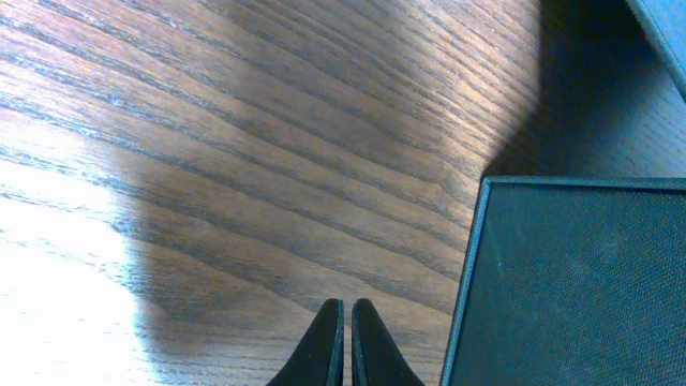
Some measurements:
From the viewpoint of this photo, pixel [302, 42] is 0.120 meters away.
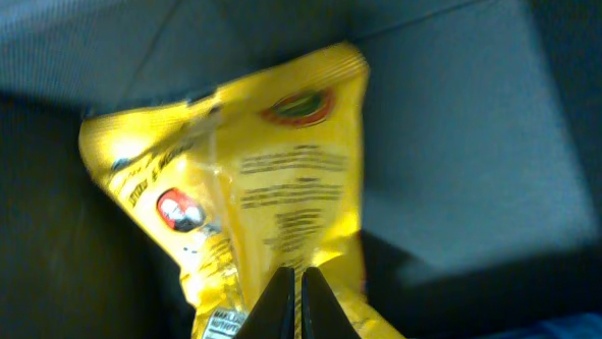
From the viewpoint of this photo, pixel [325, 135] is 0.114 meters away.
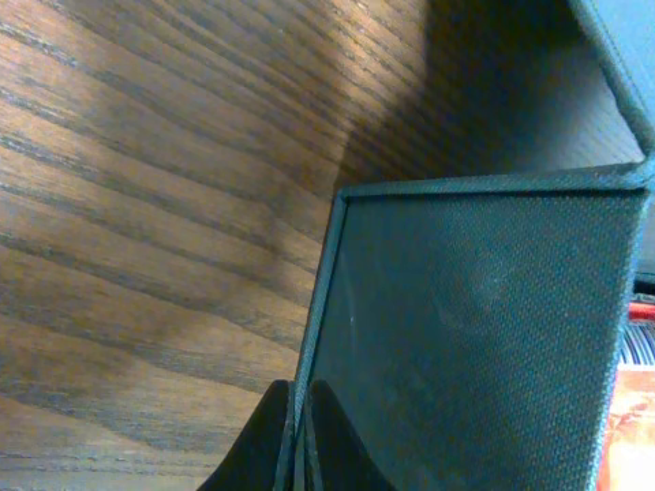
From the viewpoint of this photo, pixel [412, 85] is 0.154 meters away.
